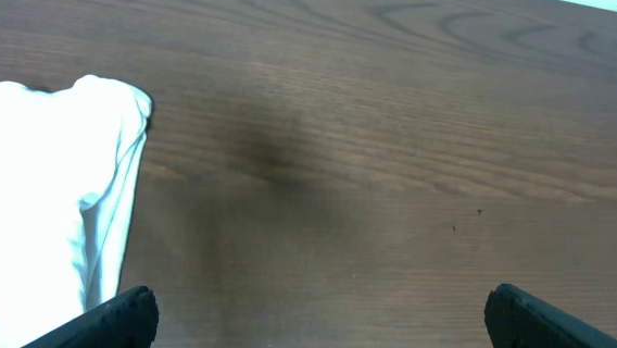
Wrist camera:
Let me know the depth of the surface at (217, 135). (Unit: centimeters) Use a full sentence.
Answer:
From where the picture was taken, the surface at (217, 135) is about 33.9cm away.
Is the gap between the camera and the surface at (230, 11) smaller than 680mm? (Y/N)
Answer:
Y
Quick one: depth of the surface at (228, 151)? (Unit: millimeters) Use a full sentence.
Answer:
The z-distance from the camera to the surface at (228, 151) is 334mm.
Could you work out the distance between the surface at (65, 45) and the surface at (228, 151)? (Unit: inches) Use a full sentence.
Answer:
Measured in 3D, the distance from the surface at (65, 45) to the surface at (228, 151) is 7.5in.
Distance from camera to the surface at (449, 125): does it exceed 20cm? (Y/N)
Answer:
Y
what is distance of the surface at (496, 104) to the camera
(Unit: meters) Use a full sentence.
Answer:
In camera coordinates, the surface at (496, 104) has a depth of 0.426m.
